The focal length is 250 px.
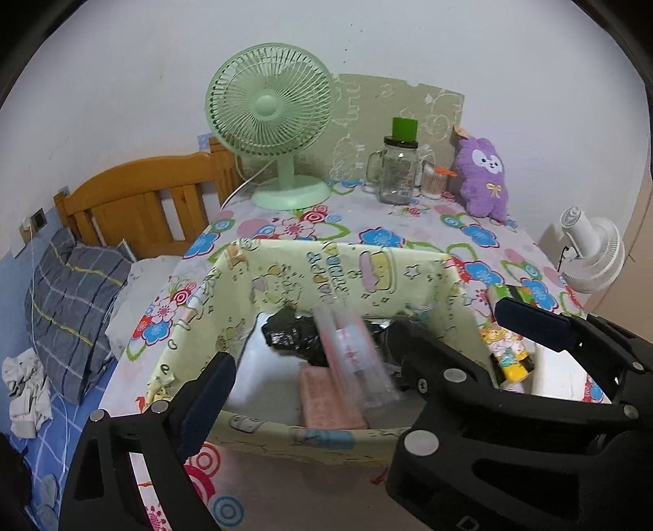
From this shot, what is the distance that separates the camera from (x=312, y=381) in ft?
0.58

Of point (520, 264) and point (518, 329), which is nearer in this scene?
point (518, 329)

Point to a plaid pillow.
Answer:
[69, 302]

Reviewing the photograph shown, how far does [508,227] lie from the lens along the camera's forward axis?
1.561 feet

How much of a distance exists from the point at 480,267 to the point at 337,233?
0.801 feet

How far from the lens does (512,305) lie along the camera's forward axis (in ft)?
0.39

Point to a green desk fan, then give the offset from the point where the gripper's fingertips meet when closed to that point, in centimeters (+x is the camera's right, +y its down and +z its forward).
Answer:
(272, 135), offset (-9.2, -27.7, 21.8)

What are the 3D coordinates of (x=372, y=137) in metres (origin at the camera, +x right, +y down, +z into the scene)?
(0.108, -0.363, 0.535)

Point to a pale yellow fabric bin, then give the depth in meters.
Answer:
(327, 270), 0.216 meters

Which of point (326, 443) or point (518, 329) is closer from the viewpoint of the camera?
point (326, 443)

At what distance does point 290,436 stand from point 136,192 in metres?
0.85

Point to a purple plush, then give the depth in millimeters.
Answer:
(484, 180), 459 millimeters

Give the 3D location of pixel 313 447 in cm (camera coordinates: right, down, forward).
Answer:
(-0.7, 7.3, 9.7)

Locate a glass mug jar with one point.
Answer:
(398,172)

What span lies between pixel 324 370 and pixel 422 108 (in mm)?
618

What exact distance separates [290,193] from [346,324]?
377 millimetres

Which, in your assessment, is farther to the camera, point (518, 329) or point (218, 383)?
point (518, 329)

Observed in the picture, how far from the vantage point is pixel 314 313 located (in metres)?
0.21

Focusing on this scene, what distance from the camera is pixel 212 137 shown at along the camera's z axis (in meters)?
0.51

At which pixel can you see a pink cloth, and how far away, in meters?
[327, 404], 0.157 meters

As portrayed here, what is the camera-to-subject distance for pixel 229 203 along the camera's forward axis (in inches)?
20.18

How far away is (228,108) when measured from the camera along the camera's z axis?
308 millimetres

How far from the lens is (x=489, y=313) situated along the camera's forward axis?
279mm
